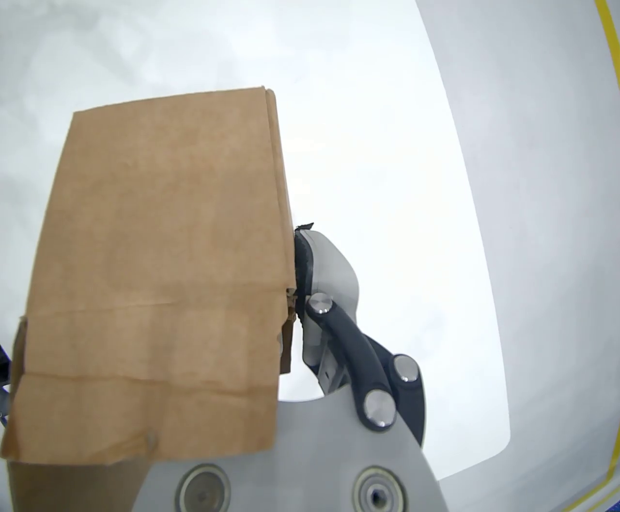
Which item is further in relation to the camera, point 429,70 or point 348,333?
point 429,70

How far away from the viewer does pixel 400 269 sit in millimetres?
260

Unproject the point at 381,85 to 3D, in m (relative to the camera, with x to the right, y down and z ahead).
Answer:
(0.084, -0.162, 0.224)

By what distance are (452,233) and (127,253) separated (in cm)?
29.2

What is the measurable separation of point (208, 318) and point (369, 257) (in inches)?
8.80

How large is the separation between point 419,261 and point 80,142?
11.17 inches

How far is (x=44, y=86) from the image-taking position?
8.41 inches

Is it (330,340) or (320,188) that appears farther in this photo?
(320,188)

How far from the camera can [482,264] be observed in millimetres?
260

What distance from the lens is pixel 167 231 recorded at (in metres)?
0.065

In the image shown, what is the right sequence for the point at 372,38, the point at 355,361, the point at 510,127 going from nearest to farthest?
the point at 355,361, the point at 372,38, the point at 510,127

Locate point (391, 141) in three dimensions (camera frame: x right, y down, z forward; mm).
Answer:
(97, -109, 235)

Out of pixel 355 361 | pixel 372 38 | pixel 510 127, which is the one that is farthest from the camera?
pixel 510 127

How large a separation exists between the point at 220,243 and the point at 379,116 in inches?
9.26

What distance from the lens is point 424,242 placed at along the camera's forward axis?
25.5 centimetres

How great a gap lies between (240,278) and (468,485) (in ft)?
6.284

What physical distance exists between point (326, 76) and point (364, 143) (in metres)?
0.074

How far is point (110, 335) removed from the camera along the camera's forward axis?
5.4 centimetres

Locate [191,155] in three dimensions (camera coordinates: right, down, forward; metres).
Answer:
(-0.034, -0.029, 0.075)

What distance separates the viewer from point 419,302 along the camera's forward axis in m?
0.268

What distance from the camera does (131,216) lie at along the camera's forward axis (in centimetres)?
6.7

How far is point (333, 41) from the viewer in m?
0.216
